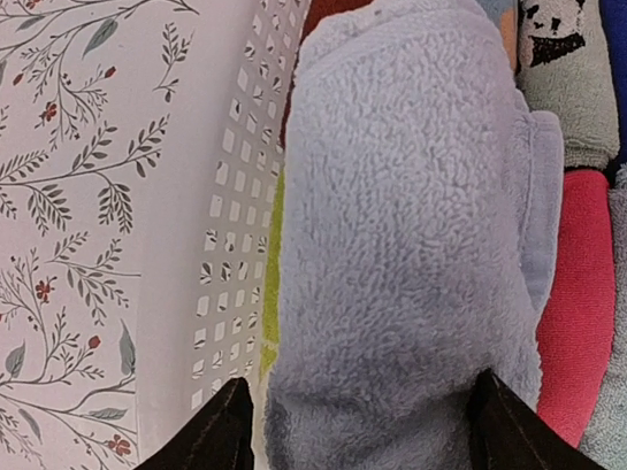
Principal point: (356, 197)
Position of the panda w.r.t. the fingertips, camera axes x right, y down, z forward, in centimeters.
Answer:
(9.7, -14.2, 7.1)
